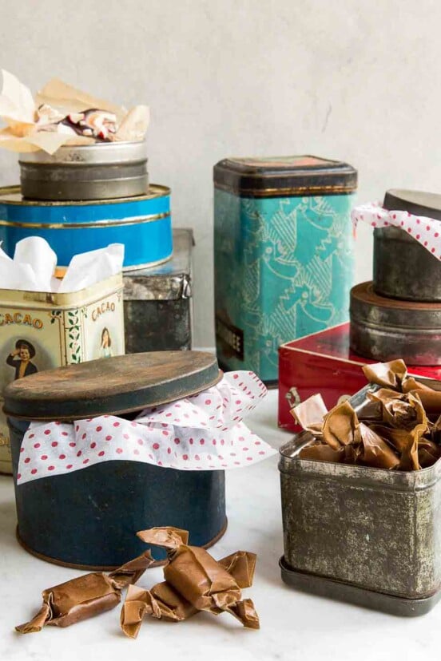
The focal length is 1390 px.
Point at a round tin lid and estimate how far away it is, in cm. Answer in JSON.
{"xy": [110, 385], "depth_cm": 93.7}
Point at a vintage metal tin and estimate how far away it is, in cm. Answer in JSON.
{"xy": [280, 255], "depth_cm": 128.2}
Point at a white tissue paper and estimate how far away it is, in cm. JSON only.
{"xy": [156, 436], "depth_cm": 92.3}
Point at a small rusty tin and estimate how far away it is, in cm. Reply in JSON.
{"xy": [113, 487], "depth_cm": 91.8}
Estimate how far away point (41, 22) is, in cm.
139.1
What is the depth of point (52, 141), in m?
1.163
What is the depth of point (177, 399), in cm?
94.6
